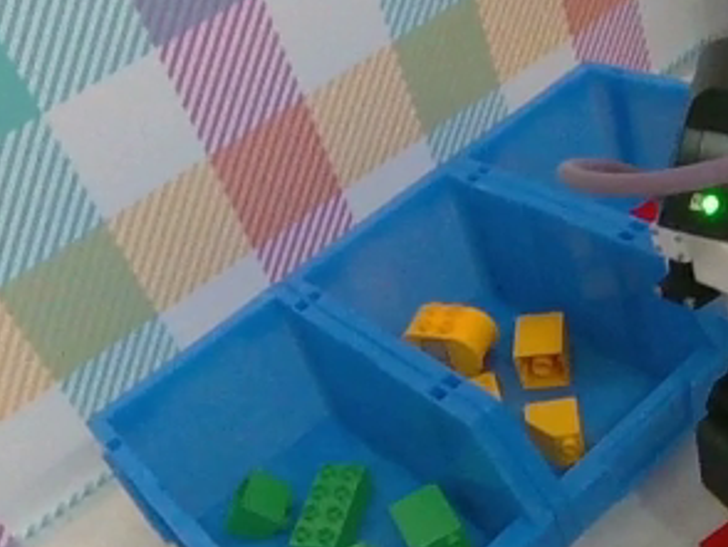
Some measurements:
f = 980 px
The spot at pixel (x=484, y=431) is farther from the camera than the spot at pixel (x=721, y=149) by one hundred seventy-three millimetres.
The spot at pixel (x=318, y=107) is farther from the camera than the spot at pixel (x=179, y=481) by one hundred eighteen millimetres.
The distance from the spot at pixel (x=318, y=107) to the spot at pixel (x=721, y=149) is four hundred fifty-seven millimetres.
